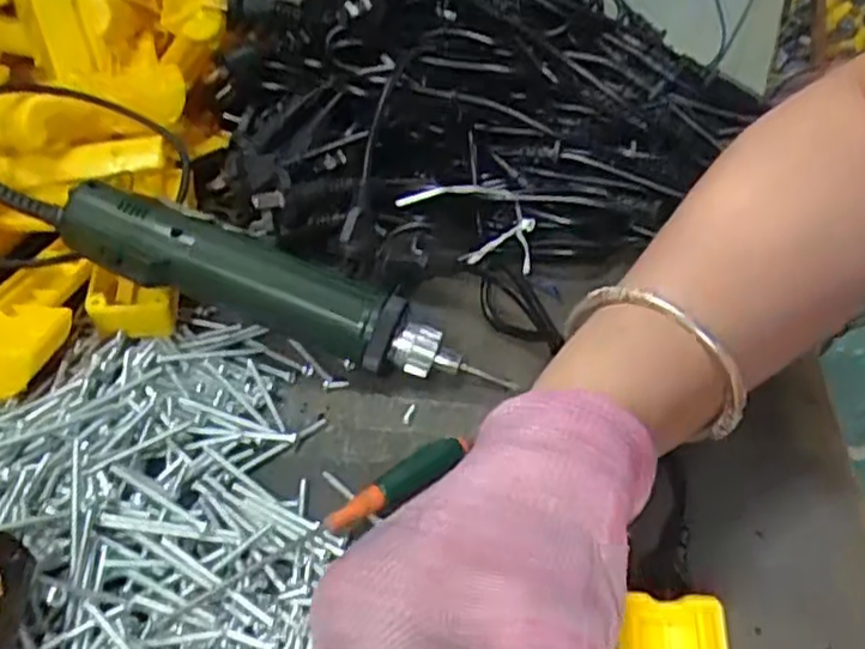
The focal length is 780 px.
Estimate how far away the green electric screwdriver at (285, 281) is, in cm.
41.2
